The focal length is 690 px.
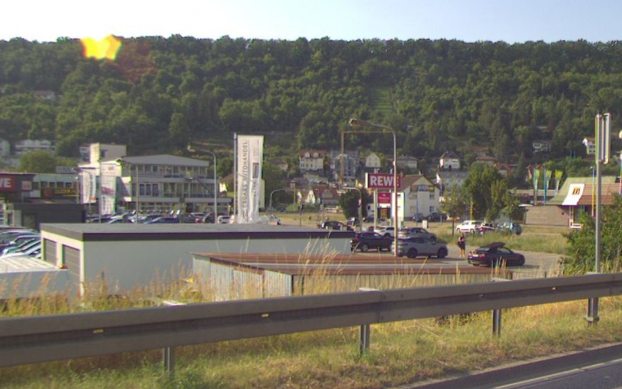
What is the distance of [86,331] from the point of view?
494cm

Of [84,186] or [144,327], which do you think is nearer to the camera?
[144,327]

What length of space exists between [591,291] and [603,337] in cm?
71

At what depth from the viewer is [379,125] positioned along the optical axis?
2089cm

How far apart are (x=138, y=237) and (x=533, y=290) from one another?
48.7 feet

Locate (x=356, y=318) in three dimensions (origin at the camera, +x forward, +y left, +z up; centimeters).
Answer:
(620, -42, -108)

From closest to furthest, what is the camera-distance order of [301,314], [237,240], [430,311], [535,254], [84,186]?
1. [301,314]
2. [430,311]
3. [237,240]
4. [535,254]
5. [84,186]

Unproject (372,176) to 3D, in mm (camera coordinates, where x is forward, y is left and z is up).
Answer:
(76334, -6914, 1965)

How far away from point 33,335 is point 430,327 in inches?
212

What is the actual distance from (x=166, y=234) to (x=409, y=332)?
45.2 feet

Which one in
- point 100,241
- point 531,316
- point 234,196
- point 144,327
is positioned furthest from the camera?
point 234,196

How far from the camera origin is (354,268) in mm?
14647

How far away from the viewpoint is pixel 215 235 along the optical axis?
2162 cm

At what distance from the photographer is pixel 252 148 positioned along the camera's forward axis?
109ft

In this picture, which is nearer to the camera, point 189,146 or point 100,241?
point 100,241

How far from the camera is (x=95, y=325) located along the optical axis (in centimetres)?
496

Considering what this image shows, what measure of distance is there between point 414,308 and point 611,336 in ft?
9.55

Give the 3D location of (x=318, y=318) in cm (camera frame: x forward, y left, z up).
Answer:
(598, -8, -103)

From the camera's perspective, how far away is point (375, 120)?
68.8ft

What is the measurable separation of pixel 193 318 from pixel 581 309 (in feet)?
24.9

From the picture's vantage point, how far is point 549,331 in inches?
318

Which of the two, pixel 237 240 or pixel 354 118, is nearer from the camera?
pixel 354 118

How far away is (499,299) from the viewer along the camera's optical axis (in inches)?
289
